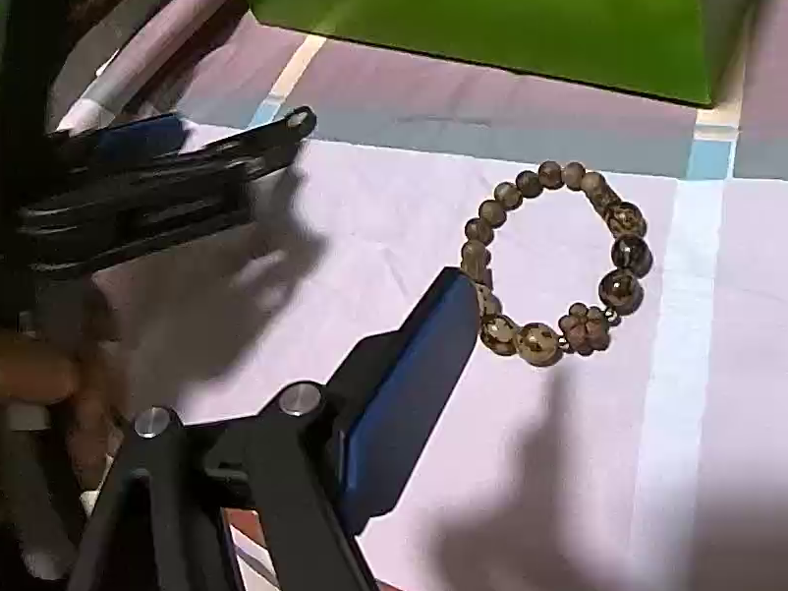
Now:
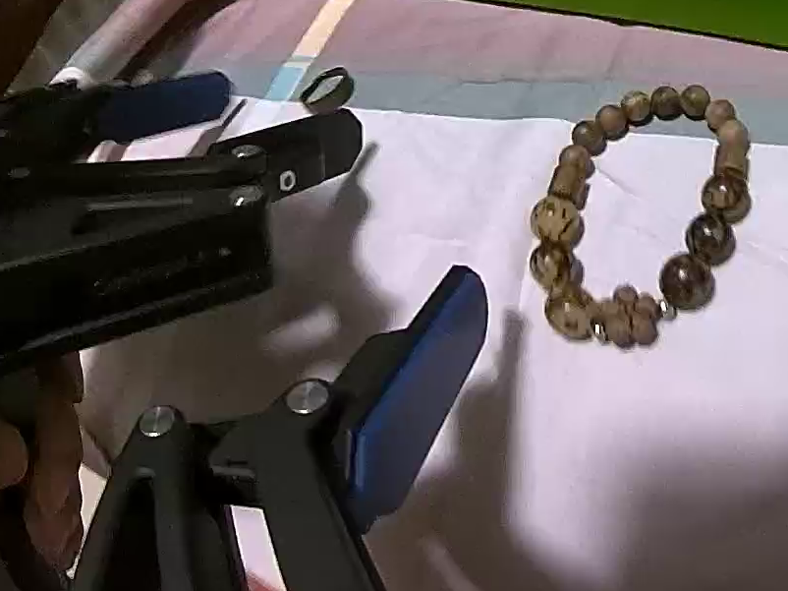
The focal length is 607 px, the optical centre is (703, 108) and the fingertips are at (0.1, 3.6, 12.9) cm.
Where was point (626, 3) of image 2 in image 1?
[522, 57]
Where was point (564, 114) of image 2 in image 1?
[467, 151]
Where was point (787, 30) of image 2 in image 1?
[644, 79]
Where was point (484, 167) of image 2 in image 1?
[406, 190]
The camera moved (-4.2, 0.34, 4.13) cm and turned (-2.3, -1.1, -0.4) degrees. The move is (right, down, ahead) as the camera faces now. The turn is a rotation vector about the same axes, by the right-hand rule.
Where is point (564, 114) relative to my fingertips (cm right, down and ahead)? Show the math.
In image 1: (467, 151)
Lens distortion: too large to triangulate
Estimated depth ≈ 16.8 cm
Right of the camera = (x − centre x) × depth ÷ focal length = (564 − 703) × 16.8 ÷ 607 = -3.8 cm
Down from the camera = (y − centre y) × depth ÷ focal length = (114 − 108) × 16.8 ÷ 607 = 0.2 cm
Offset = (right, down, depth) − fingertips = (-3.8, 0.2, 16.8) − (0.1, 3.6, 12.9) = (-3.9, -3.4, 3.9) cm
Between the fingers? no
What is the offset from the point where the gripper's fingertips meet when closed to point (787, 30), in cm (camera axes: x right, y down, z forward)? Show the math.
In image 1: (644, 79)
Lens distortion: small
Without the rotation = (644, 79) rotated by (2.3, 1.1, 0.4) degrees = (656, 54)
Shift in x = 656 − 787 = -131 px
Pixels from centre = 656 − 703 = -47 px
Depth = (focal length × move right − pixels from centre × move ahead) ÷ shift = (607 × (-4.2) − (-47) × 4.13) ÷ (-131) = (-2549.4 − (-194.11)) ÷ (-131) = -2355.29 ÷ (-131) = 18.0 cm
Right of the camera = (x − centre x) × depth ÷ focal length = (787 − 703) × 18.0 ÷ 607 = 2.5 cm
Down from the camera = (y − centre y) × depth ÷ focal length = (30 − 108) × 18.0 ÷ 607 = -2.3 cm
Offset = (right, down, depth) − fingertips = (2.5, -2.3, 18.0) − (0.1, 3.6, 12.9) = (2.4, -5.9, 5.1) cm
Between the fingers? no
